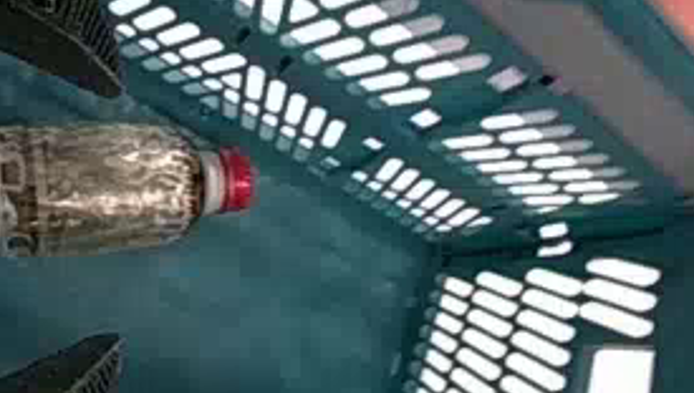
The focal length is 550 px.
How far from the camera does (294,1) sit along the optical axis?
23.4cm

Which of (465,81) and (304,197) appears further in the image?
(304,197)

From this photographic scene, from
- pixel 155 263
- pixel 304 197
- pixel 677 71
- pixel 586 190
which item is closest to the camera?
pixel 677 71

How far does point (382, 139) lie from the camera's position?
12.36 inches

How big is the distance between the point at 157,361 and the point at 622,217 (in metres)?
0.276

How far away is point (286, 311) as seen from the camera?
1.202ft

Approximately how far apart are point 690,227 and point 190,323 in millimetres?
280

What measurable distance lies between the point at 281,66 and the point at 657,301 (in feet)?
0.720

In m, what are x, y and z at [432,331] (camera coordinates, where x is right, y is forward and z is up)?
(0.061, 0.393, -0.098)

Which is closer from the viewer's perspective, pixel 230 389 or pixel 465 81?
pixel 465 81

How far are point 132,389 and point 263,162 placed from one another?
0.536 feet

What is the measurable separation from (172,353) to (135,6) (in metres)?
0.197

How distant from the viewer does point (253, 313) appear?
0.354 meters

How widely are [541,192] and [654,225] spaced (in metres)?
0.059

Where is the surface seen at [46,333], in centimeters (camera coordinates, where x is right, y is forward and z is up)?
(-16.3, 28.8, -7.5)

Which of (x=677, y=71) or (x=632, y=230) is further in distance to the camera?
(x=632, y=230)

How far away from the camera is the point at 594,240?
0.319 meters

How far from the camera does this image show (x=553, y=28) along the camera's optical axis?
203mm

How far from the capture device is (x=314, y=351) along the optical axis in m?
0.373

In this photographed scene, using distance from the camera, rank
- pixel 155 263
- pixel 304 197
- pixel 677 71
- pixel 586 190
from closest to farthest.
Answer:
pixel 677 71, pixel 586 190, pixel 155 263, pixel 304 197

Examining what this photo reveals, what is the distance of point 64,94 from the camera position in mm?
312

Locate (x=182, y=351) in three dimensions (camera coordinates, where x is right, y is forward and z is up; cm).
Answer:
(-10.0, 32.7, -9.5)

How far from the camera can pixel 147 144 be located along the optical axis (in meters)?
0.271
